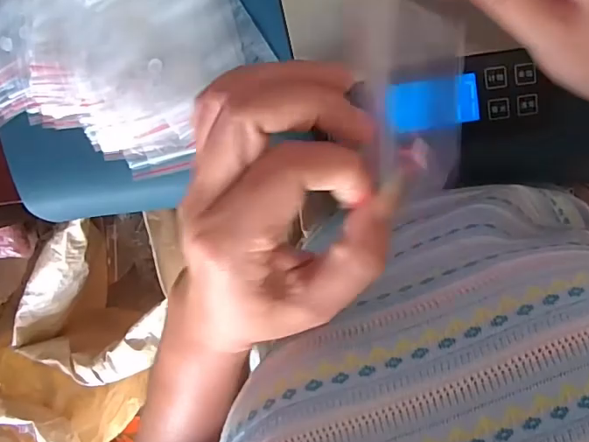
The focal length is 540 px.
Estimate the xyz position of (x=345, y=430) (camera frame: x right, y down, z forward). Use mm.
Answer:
(19, 81, 198)

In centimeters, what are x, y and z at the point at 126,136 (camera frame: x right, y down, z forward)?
(-12.0, -6.0, 36.7)

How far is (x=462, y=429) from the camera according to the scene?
179mm

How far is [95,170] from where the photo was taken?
385 mm

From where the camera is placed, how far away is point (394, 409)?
0.639 feet

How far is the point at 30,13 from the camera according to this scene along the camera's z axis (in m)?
0.34

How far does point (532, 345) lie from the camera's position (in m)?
0.18

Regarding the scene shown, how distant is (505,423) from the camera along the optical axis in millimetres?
173

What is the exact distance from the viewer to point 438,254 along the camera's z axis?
0.858 feet

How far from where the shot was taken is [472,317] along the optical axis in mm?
203

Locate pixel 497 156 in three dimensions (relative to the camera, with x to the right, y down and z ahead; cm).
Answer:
(15.6, -5.0, 39.2)

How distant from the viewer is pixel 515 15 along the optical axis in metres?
0.18
